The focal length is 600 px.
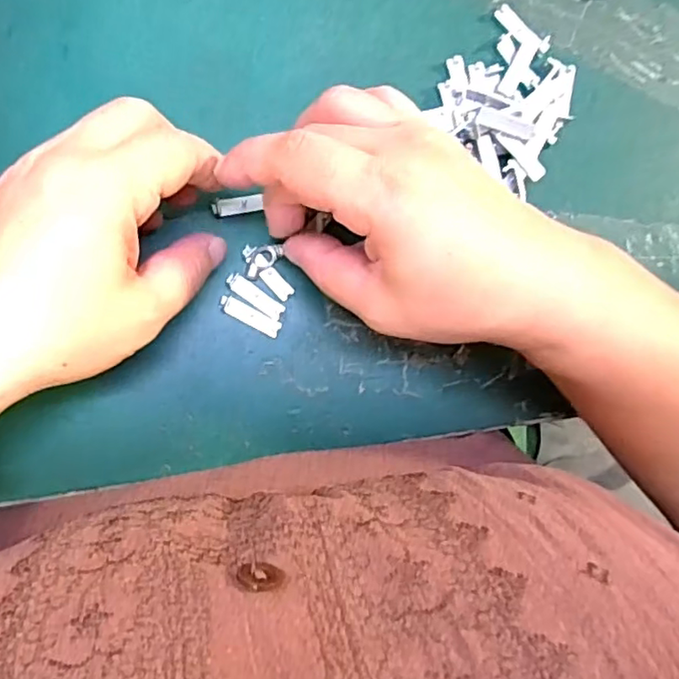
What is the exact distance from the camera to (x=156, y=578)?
155mm

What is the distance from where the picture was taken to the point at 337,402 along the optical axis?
0.273 m

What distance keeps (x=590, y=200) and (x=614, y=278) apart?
3.37 inches

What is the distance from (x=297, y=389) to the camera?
0.269 m

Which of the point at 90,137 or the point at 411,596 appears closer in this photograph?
the point at 411,596

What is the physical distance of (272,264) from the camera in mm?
267

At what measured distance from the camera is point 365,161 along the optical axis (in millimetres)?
199

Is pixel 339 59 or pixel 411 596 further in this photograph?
pixel 339 59

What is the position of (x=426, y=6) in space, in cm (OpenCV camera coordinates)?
(3.7, -15.3, 28.9)

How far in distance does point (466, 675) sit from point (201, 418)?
15.2cm

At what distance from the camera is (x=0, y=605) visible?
0.495ft

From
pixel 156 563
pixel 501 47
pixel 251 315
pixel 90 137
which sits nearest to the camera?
pixel 156 563

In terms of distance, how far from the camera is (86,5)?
0.258 m

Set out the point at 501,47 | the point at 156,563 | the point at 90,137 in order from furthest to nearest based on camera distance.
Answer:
the point at 501,47 > the point at 90,137 > the point at 156,563

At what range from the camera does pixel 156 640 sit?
141mm

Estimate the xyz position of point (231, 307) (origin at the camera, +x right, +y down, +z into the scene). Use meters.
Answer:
(-0.049, -0.014, 0.262)

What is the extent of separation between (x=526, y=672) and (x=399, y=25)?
26.3 centimetres

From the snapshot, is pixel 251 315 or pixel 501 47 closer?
pixel 251 315

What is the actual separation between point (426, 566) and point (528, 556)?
30mm

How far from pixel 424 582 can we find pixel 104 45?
25.3cm

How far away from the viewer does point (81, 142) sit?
0.190 metres

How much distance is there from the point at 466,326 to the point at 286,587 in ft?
0.360

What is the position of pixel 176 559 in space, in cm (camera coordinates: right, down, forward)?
(-4.6, 6.1, 16.1)
